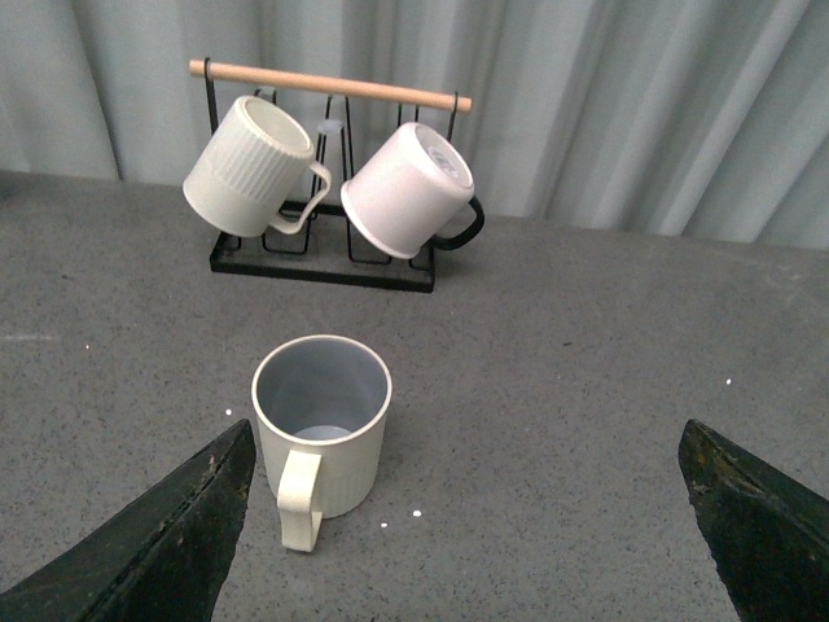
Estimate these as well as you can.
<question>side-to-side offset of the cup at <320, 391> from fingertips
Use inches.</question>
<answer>left 3.0 inches</answer>
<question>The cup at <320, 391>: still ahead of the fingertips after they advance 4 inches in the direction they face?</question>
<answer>yes</answer>
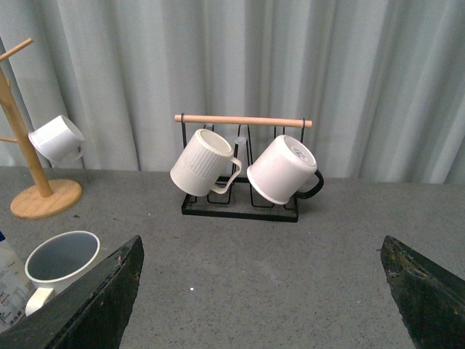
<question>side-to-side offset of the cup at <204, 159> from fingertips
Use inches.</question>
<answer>left 2.2 inches</answer>
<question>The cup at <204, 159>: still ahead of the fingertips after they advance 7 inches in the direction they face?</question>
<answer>yes</answer>
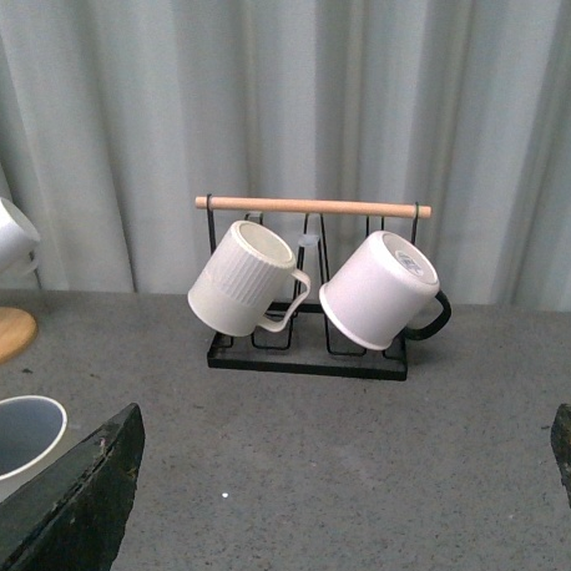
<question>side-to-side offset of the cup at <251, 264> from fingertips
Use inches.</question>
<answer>left 2.1 inches</answer>
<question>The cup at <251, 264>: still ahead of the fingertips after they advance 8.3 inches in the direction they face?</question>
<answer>yes</answer>
